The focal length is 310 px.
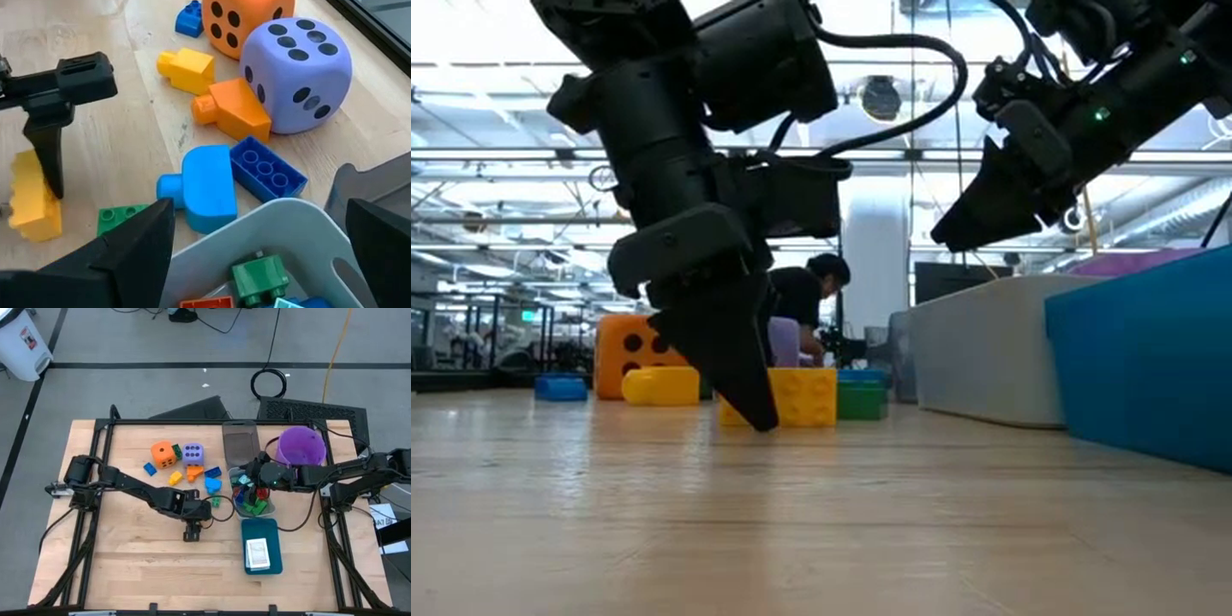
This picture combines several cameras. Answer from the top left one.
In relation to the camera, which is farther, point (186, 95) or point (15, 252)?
point (186, 95)

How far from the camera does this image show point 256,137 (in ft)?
0.904

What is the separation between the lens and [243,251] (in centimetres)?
18.7

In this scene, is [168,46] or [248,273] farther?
[168,46]

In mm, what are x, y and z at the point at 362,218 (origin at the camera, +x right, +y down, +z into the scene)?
(48, 20, 91)

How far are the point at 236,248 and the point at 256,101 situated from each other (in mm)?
147

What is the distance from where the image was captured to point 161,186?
235 mm

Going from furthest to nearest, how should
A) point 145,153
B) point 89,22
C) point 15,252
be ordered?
1. point 89,22
2. point 145,153
3. point 15,252

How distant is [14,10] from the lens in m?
0.425

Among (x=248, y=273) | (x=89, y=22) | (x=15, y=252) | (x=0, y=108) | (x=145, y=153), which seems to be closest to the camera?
(x=248, y=273)

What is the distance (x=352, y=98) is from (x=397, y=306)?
0.958 feet

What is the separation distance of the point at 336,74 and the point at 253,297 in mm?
184

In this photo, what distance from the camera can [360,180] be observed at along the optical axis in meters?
0.205

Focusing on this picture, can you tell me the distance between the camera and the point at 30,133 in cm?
21.8

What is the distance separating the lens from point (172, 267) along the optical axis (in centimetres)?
15.4

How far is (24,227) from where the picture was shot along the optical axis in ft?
0.717

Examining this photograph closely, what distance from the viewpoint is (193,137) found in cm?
29.3

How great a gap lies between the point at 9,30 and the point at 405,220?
46.4 centimetres

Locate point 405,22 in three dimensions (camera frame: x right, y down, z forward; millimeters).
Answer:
(1366, -899, 2002)

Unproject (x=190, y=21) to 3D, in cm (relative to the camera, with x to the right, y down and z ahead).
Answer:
(-1.7, -16.3, 38.5)

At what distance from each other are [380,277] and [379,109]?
28.2cm

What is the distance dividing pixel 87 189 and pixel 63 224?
3.2 centimetres

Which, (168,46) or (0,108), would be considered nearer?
(0,108)
